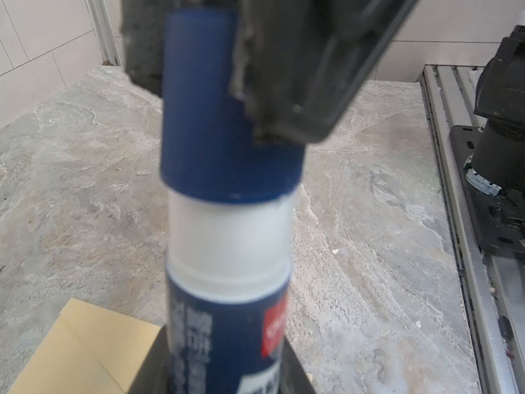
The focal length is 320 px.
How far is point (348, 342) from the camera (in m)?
0.251
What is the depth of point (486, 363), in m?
0.234
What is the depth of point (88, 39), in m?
0.794
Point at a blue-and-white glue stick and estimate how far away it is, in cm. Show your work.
Pixel: (235, 322)
Endpoints: (168, 216), (292, 218)
Apparent size = √((292 - 168)² + (218 - 216)²) = 124 px
Actual size ≈ 2.2 cm
Depth = focal length × actual size / apparent size = 320 × 2.2 / 124 = 5.7 cm
